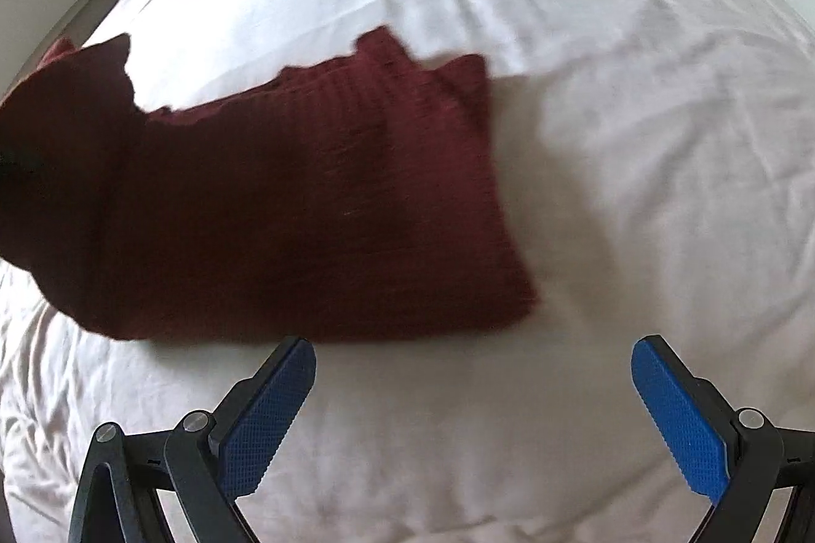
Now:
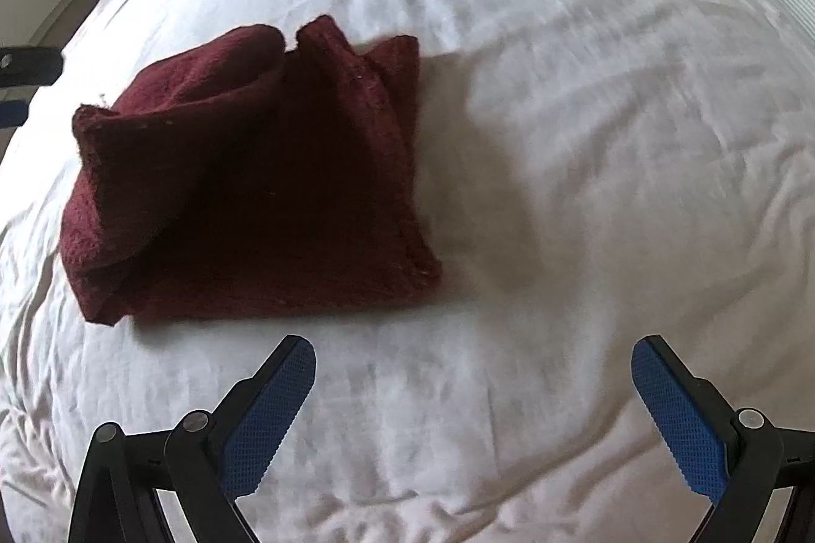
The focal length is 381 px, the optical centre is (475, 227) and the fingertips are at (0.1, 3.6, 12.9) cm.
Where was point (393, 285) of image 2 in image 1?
[485, 312]
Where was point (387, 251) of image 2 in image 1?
[483, 276]
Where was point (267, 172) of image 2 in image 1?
[337, 189]
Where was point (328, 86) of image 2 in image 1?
[398, 102]
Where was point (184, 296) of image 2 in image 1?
[239, 317]
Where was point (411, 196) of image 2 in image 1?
[503, 221]
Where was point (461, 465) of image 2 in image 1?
[544, 486]
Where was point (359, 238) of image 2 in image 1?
[448, 264]
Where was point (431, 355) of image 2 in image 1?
[516, 381]
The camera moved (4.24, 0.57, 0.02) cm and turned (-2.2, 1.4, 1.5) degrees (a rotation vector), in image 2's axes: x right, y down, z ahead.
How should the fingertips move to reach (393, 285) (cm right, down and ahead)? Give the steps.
In image 1: (485, 312)
Lens distortion: small
Corrected for the turn = (485, 312) rotated by (2.2, -1.4, -1.5) degrees = (478, 297)
Shift in x = 478 − 393 = 85 px
Pixels from centre = 478 − 475 = 3 px
Depth = (focal length × move right − pixels from centre × move ahead) ÷ shift = (381 × 4.24 − 3 × 0.02) ÷ 85 = (1615.44 − 0.06) ÷ 85 = 1615.38 ÷ 85 = 19.0 cm
Right of the camera = (x − centre x) × depth ÷ focal length = (393 − 475) × 19.0 ÷ 381 = -4.1 cm
Down from the camera = (y − centre y) × depth ÷ focal length = (285 − 227) × 19.0 ÷ 381 = 2.9 cm
Offset = (right, down, depth) − fingertips = (-4.1, 2.9, 19.0) − (0.1, 3.6, 12.9) = (-4.2, -0.7, 6.1) cm
Between the fingers? no
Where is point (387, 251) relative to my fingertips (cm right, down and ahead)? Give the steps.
In image 1: (483, 276)
Lens distortion: small
Corrected for the turn = (483, 276) rotated by (2.2, -1.4, -1.5) degrees = (475, 261)
Shift in x = 475 − 387 = 88 px
Pixels from centre = 475 − 475 = 0 px
Depth = (focal length × move right − pixels from centre × move ahead) ÷ shift = (381 × 4.24 − 0 × 0.02) ÷ 88 = (1615.44 − 0) ÷ 88 = 1615.44 ÷ 88 = 18.4 cm
Right of the camera = (x − centre x) × depth ÷ focal length = (387 − 475) × 18.4 ÷ 381 = -4.2 cm
Down from the camera = (y − centre y) × depth ÷ focal length = (251 − 227) × 18.4 ÷ 381 = 1.2 cm
Offset = (right, down, depth) − fingertips = (-4.2, 1.2, 18.4) − (0.1, 3.6, 12.9) = (-4.3, -2.4, 5.5) cm
Between the fingers? no
